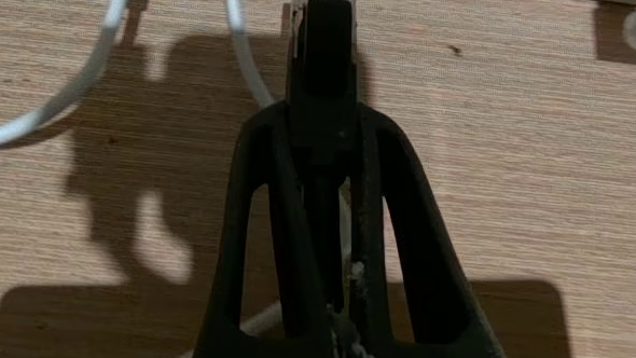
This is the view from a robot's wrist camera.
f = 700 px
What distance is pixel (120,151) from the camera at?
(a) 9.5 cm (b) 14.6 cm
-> (b) 14.6 cm
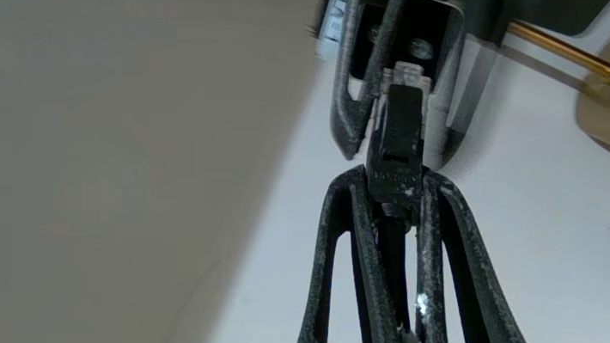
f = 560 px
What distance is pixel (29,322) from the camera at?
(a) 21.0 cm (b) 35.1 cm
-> (b) 35.1 cm
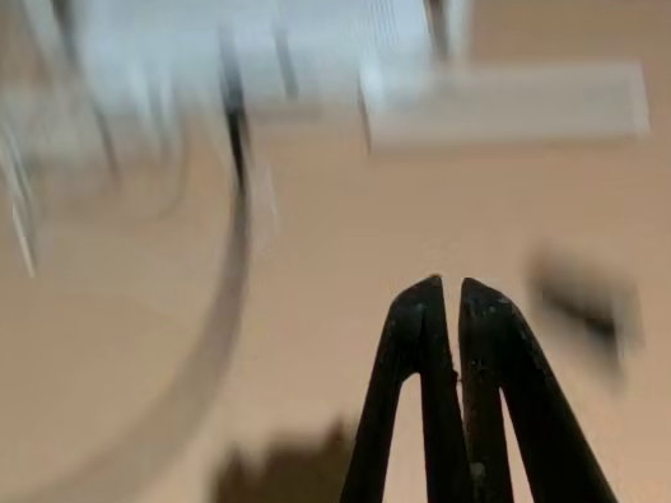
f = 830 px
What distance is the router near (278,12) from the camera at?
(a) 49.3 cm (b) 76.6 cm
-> (a) 49.3 cm
